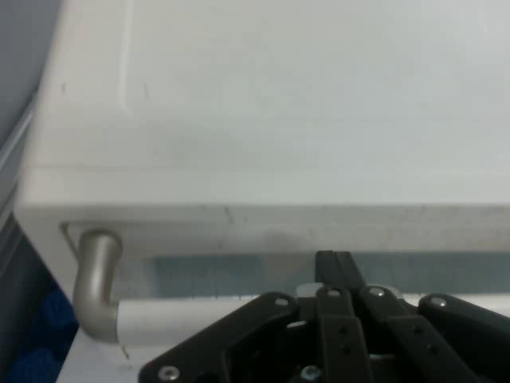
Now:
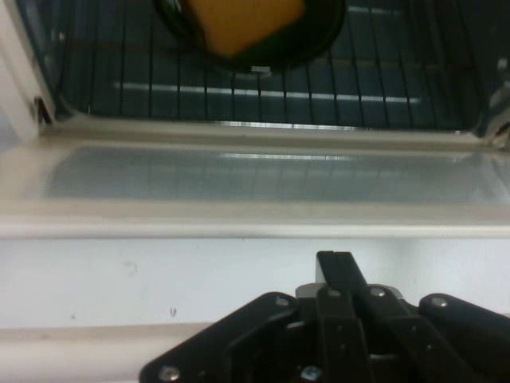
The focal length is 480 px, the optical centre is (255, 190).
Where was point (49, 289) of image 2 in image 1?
out of view
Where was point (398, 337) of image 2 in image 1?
on the gripper
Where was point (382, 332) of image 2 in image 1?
on the gripper
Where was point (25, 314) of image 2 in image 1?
out of view
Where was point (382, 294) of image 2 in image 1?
on the gripper
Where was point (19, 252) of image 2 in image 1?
out of view
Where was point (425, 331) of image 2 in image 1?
on the gripper
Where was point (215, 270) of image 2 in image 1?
out of view
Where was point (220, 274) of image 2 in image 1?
out of view
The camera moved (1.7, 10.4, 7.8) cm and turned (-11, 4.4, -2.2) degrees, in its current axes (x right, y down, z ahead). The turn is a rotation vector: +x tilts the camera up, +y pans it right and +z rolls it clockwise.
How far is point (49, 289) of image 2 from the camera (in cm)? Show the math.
Same point in image 1: out of view, so can't triangulate
Estimated depth ≈ 38.9 cm
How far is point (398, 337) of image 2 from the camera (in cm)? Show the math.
Same point in image 1: it moves with the camera, so can't triangulate
Estimated depth ≈ 10.9 cm
